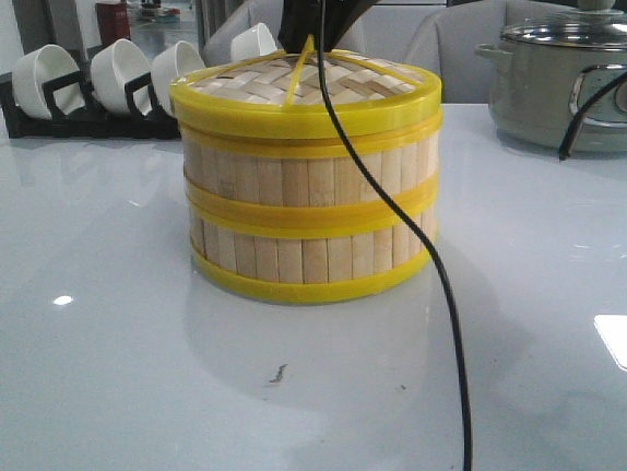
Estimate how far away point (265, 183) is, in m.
0.37
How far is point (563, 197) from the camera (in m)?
0.59
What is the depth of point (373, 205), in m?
0.38
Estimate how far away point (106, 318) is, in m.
0.39
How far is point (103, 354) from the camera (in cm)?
35.4
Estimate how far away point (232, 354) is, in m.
0.36
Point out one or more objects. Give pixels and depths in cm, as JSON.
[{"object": "glass pot lid", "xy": [596, 22], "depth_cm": 69.9}, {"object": "black bowl rack", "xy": [73, 114], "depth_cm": 84.5}]
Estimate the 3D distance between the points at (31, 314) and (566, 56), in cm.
61.1
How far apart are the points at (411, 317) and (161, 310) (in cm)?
18.6
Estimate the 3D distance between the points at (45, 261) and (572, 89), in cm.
59.2
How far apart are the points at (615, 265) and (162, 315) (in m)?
0.37
